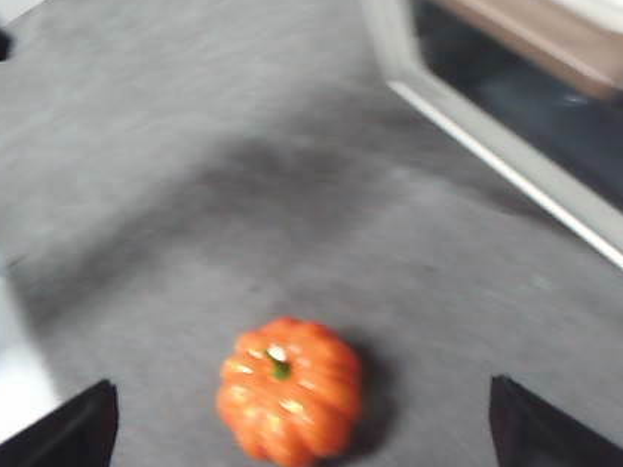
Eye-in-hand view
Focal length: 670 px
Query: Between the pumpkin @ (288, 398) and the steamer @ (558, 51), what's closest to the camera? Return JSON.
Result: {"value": "steamer"}
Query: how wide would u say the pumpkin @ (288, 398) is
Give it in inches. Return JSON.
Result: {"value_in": 3.4}
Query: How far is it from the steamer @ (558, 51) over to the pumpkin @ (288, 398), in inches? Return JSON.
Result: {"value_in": 8.6}
